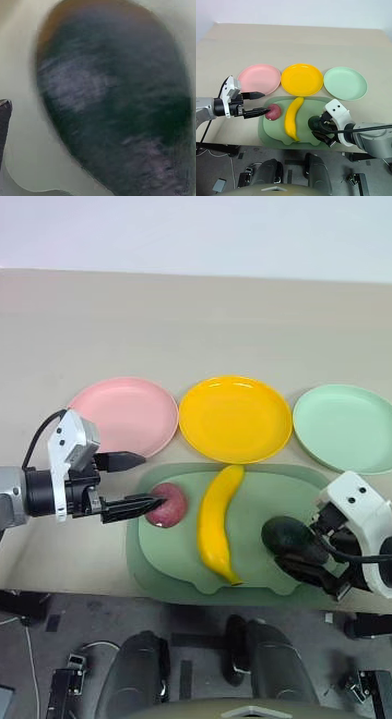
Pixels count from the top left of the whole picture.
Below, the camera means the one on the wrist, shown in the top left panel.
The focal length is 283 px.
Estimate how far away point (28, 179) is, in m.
0.136
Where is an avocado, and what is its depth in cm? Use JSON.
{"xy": [115, 101], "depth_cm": 8.7}
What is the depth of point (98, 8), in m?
0.100
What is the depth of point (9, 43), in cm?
14.6
